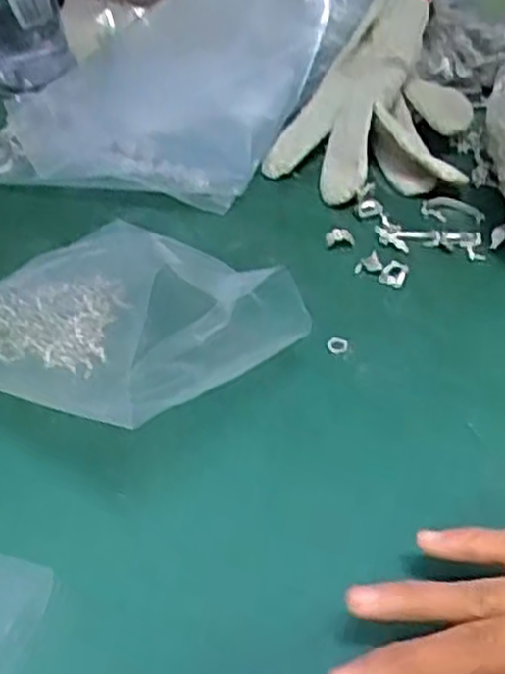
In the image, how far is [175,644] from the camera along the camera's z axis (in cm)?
28.3

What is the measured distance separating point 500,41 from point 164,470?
0.397 m

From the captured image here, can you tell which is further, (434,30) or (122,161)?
(434,30)

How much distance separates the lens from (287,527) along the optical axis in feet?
1.062

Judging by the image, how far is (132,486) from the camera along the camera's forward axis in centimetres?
33.5

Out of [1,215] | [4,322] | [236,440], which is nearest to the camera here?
[236,440]

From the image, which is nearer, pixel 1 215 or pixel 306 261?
pixel 306 261

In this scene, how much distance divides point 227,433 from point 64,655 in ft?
0.395

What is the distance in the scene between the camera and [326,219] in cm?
47.5

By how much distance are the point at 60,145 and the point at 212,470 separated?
28.6 cm

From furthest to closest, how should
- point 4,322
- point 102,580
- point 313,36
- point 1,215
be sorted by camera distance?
point 313,36 → point 1,215 → point 4,322 → point 102,580

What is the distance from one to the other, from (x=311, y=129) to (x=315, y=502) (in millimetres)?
273

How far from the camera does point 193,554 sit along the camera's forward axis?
312 millimetres

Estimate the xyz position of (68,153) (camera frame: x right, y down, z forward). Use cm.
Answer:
(-12.1, -12.0, 52.2)

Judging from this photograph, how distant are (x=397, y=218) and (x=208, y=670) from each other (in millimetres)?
288

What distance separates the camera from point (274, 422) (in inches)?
14.25

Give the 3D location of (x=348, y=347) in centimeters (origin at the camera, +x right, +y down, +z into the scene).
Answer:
(4.8, 0.5, 39.0)

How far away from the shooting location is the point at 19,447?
35.7cm

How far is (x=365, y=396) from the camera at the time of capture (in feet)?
1.227

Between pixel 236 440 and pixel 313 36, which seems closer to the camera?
pixel 236 440

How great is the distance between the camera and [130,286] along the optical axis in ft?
1.371

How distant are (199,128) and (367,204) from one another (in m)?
0.127

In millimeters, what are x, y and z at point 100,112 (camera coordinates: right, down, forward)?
(-105, -155, 551)
